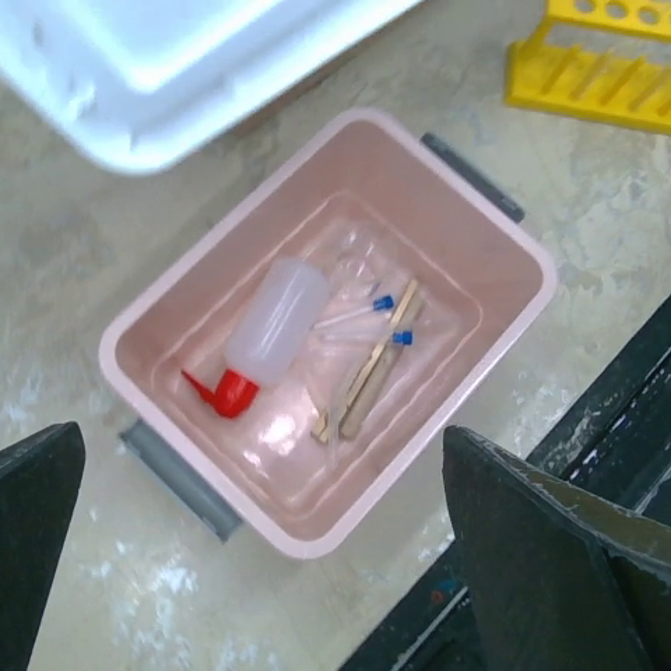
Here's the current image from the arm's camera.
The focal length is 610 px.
When shrinking the frame from the left edge only, which survives the crop longest, the lid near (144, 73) or the bottle near (288, 301)? Format: JSON
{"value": "the bottle"}
In a Cartesian frame with y pointing up over the image, would subtracting the y of the lid from the y of the bottle near (288, 301) give a negative or positive number? Format: JSON
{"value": "negative"}
Which way could the bottle near (288, 301) slide in the image and risk hitting the lid, right or left? Format: JSON
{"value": "left"}
With +z pointing forward from the camera, does the lid have the greater z coordinate compared with the bottle near (288, 301)? Format: JSON
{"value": "no"}
